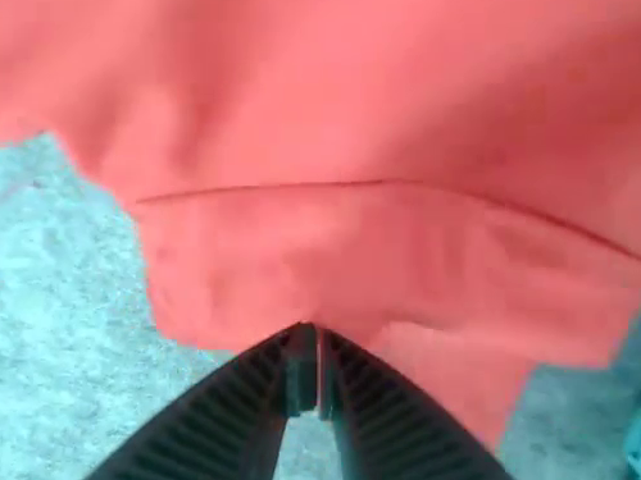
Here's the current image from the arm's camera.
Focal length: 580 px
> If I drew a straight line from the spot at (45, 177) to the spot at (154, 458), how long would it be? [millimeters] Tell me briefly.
Roughly 97 mm.
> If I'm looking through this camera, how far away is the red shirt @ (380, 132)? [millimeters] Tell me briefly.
Estimated at 135 mm.
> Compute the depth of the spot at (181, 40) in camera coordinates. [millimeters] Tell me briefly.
Around 133 mm.
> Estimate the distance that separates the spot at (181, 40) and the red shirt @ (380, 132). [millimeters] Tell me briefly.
I get 49 mm.
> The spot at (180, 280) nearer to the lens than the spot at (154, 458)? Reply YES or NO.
NO
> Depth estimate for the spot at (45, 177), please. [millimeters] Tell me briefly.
It's about 158 mm away.
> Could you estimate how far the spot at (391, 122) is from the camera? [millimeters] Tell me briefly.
That's 134 mm.
